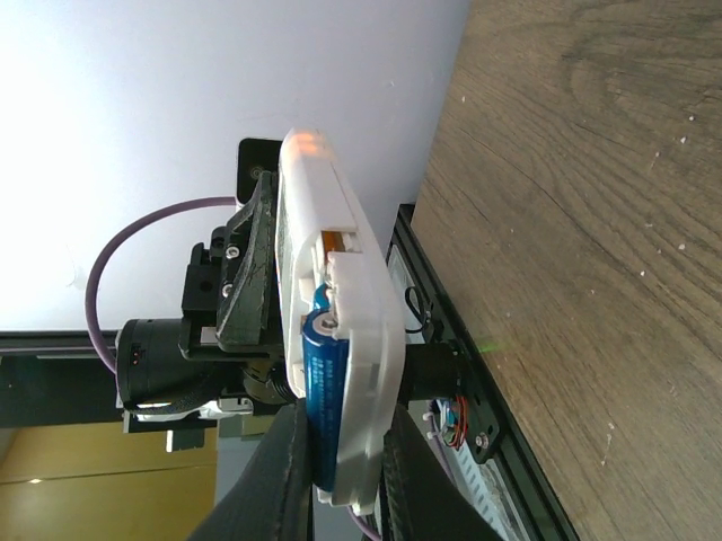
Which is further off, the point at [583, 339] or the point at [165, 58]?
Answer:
The point at [165, 58].
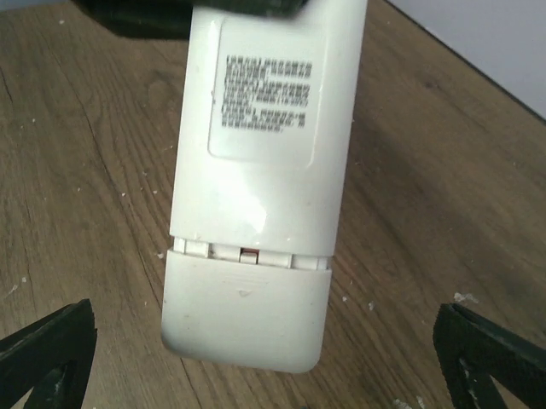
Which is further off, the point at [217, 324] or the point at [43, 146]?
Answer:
The point at [43, 146].
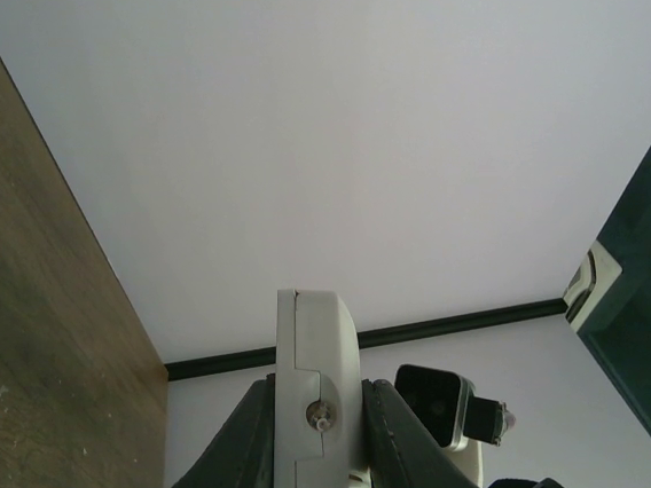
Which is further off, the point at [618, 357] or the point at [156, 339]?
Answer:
The point at [618, 357].
